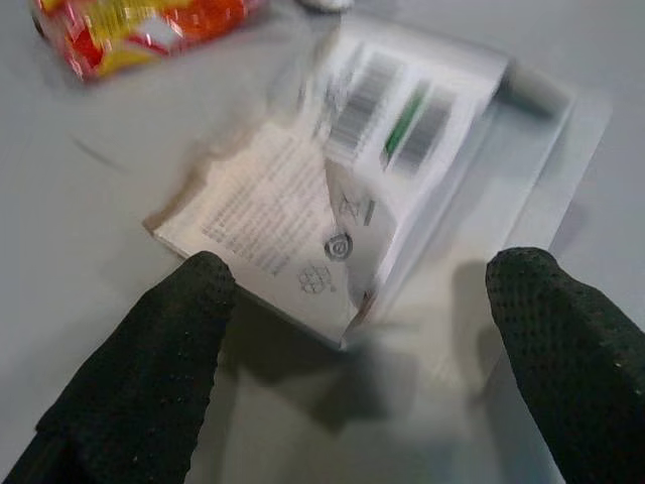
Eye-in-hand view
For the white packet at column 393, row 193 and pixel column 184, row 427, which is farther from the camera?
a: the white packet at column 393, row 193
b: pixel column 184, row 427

a

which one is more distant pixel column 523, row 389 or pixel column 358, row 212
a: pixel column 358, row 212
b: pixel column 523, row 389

a

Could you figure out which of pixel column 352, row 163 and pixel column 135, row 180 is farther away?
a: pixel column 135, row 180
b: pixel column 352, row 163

a

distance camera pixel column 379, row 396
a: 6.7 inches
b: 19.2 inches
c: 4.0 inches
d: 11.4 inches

c

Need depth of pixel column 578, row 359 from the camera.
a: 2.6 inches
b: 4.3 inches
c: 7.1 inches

a

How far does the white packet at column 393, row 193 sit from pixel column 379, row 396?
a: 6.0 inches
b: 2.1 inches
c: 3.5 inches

b

